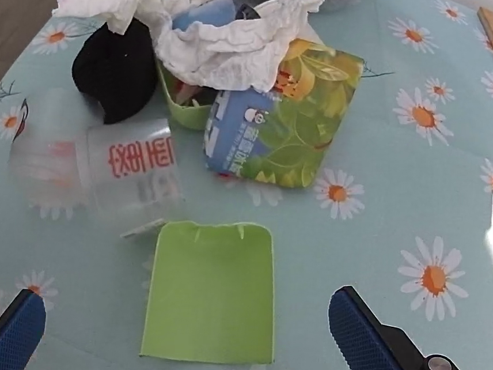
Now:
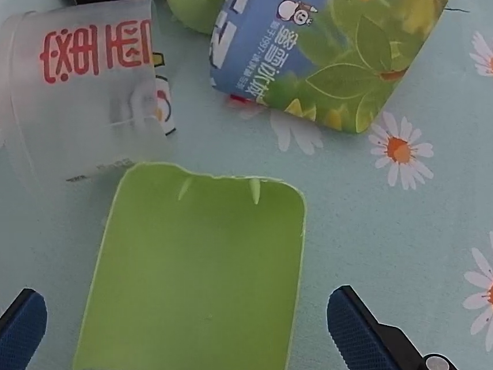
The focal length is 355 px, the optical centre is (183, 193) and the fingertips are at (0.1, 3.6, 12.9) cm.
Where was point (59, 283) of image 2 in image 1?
[114, 309]
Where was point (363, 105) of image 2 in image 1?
[305, 168]
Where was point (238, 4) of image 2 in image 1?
[219, 114]
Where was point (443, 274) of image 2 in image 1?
[380, 271]
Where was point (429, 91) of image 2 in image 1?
[359, 146]
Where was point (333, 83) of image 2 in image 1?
[283, 158]
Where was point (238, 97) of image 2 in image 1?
[224, 174]
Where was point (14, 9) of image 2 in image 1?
[64, 120]
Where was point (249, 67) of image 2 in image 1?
[229, 154]
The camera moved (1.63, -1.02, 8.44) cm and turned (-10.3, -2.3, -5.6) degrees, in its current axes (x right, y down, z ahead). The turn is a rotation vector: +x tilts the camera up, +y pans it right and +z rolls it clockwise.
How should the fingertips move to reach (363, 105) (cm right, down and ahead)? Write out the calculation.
In image 1: (305, 168)
Lens distortion: too large to triangulate
Depth by eye ≈ 13.8 cm
Right of the camera ≈ 7.9 cm
Down from the camera ≈ -3.8 cm
Offset = (right, down, depth) - fingertips = (7.9, -3.8, 13.8) - (0.1, 3.6, 12.9) = (7.8, -7.4, 0.9) cm
Would the fingertips close on that exact spot? no
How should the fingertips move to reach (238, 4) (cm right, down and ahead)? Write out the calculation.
In image 1: (219, 114)
Lens distortion: too large to triangulate
Depth by eye ≈ 13.6 cm
Right of the camera ≈ 2.4 cm
Down from the camera ≈ -8.1 cm
Offset = (right, down, depth) - fingertips = (2.4, -8.1, 13.6) - (0.1, 3.6, 12.9) = (2.3, -11.7, 0.7) cm
Would the fingertips close on that exact spot? no
